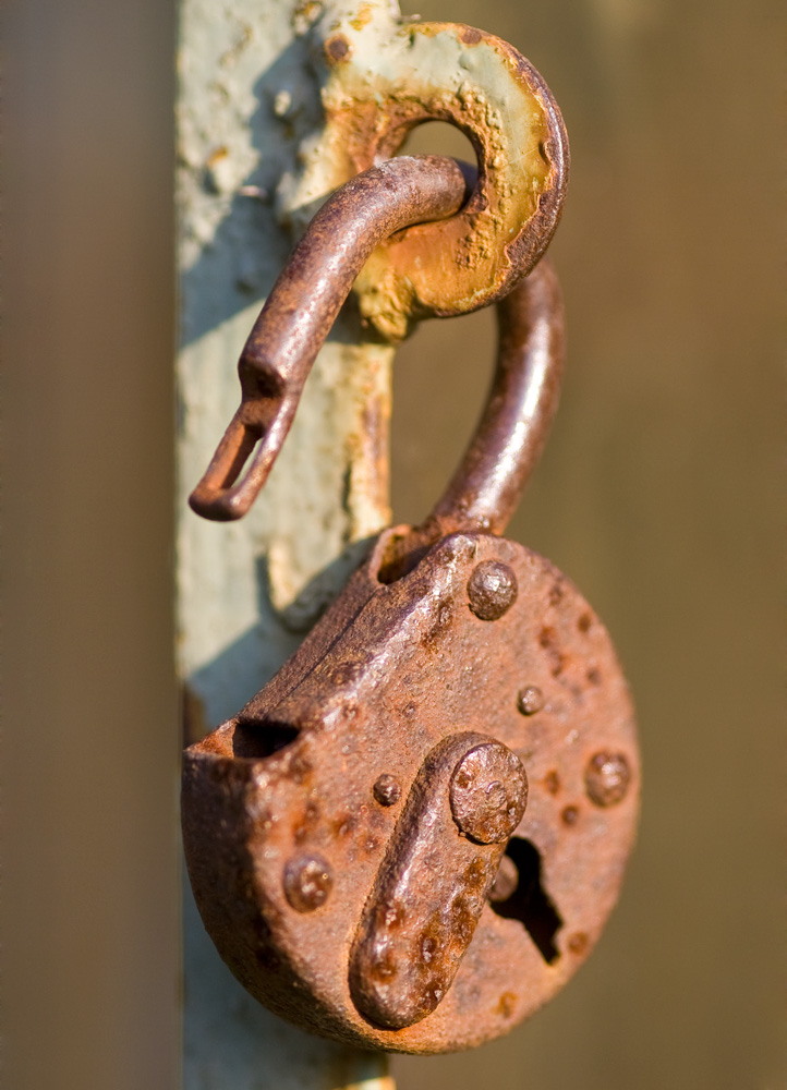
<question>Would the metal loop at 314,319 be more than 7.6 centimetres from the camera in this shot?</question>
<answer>Yep</answer>
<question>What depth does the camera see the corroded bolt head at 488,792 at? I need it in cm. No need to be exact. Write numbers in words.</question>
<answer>Seventeen centimetres</answer>
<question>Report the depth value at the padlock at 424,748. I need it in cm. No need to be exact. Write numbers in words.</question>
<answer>Seventeen centimetres</answer>
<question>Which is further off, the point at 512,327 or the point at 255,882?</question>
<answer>The point at 512,327</answer>
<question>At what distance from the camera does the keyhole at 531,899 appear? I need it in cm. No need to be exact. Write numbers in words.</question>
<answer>Nineteen centimetres</answer>
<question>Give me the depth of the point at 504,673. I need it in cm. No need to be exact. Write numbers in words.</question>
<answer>Eighteen centimetres</answer>
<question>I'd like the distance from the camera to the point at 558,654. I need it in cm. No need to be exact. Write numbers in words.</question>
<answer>Nineteen centimetres</answer>
